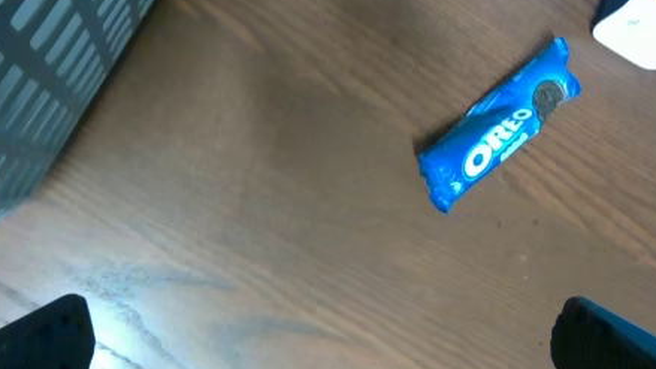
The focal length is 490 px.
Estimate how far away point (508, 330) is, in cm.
43.0
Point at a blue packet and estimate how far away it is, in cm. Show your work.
Location: (504, 120)
Edge pixels: (480, 100), (519, 145)
Span in the image = sqrt((519 - 480)**2 + (145 - 100)**2) = 60 px
Actual span ~ 5.4 cm
Depth = focal length * actual span / span in the image = 490 * 5.4 / 60 = 44.1 cm
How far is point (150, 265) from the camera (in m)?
0.374
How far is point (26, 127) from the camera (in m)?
0.245
